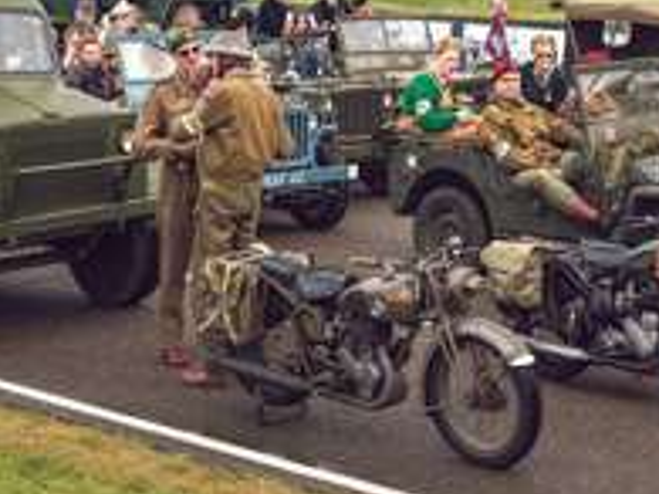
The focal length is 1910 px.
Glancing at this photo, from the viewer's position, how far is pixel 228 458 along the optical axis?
33.8 feet

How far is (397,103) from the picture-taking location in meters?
18.6

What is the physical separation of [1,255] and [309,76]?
638 cm

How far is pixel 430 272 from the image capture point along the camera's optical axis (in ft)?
33.6

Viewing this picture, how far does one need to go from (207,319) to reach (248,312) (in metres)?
0.36

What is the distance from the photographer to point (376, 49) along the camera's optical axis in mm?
19391

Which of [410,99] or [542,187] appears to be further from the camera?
[410,99]

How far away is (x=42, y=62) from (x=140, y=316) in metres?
1.97

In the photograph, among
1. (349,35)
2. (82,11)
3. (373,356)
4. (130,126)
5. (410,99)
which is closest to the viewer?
(373,356)

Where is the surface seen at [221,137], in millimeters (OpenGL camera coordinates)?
(-647, 660, -11518)

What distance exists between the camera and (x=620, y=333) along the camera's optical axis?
11242mm

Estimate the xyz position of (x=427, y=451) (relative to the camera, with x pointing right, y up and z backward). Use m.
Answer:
(0.53, -1.11, -10.40)

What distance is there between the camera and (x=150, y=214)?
1352cm

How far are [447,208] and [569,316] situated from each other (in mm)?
3242

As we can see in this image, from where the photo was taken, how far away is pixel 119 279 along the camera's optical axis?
1413 cm

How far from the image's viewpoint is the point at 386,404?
10.4 meters

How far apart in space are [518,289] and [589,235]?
8.14ft

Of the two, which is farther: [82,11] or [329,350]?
[82,11]

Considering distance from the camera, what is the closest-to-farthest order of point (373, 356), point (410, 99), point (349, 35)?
1. point (373, 356)
2. point (410, 99)
3. point (349, 35)

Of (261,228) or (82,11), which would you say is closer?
(261,228)

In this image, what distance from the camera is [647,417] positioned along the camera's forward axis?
10882 millimetres

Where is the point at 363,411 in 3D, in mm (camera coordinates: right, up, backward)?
(196, -938, -10994)

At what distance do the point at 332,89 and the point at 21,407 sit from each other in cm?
722
